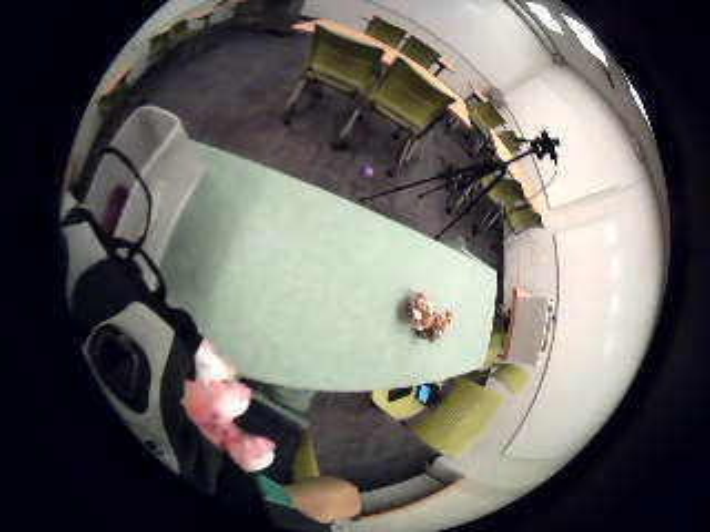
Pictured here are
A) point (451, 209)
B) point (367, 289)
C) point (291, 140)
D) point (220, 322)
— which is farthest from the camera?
point (451, 209)

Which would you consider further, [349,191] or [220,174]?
[349,191]

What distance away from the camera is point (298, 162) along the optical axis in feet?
3.416

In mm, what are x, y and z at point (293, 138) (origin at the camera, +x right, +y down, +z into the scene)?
(-506, -898, 1052)

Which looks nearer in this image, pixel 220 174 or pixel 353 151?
pixel 220 174

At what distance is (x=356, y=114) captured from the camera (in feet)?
3.204

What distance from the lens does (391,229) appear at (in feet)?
1.394

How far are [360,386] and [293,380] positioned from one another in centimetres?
16.2

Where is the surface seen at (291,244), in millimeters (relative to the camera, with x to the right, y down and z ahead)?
(-136, -22, 316)

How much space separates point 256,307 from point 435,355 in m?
0.518

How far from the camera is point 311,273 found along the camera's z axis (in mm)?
326

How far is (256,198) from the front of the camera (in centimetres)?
29.3

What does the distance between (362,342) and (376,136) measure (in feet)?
5.646

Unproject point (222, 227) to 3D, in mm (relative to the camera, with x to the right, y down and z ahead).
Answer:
(-263, -55, 260)

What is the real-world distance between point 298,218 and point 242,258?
0.442 ft

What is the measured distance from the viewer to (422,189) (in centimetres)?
151.9

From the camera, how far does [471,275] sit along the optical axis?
563mm

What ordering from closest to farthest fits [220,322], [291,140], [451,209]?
[220,322] < [291,140] < [451,209]

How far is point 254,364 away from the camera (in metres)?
0.248

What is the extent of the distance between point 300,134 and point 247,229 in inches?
48.80

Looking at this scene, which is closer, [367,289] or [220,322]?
[220,322]

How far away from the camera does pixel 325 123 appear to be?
1.194 meters

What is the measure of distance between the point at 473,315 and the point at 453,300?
0.555ft
